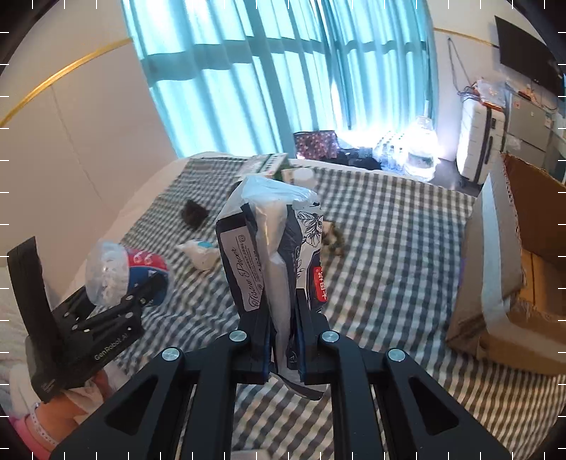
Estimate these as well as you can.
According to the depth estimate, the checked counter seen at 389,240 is 30 cm from the camera.
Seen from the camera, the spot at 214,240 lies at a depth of 39 cm.
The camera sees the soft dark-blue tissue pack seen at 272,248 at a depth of 9 cm.
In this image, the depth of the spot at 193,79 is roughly 68 cm.
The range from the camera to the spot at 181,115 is 75 cm.
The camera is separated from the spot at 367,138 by 169 cm.
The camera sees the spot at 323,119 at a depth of 164 cm.
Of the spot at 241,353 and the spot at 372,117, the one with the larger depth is the spot at 372,117.
